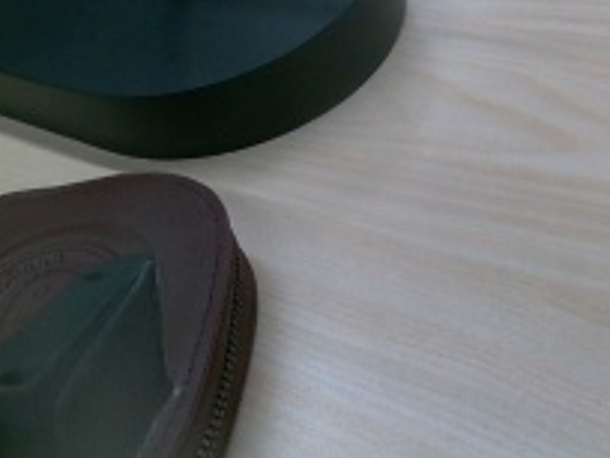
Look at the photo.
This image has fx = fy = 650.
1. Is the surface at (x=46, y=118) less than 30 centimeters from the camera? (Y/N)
Y
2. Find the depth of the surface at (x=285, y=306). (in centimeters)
18.5 centimeters
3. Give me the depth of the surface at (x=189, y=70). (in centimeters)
26.1 centimeters
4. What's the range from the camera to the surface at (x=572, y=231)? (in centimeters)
17.7 centimeters
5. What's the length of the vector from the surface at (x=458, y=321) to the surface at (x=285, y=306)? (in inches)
1.9 inches
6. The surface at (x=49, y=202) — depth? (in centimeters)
19.7 centimeters
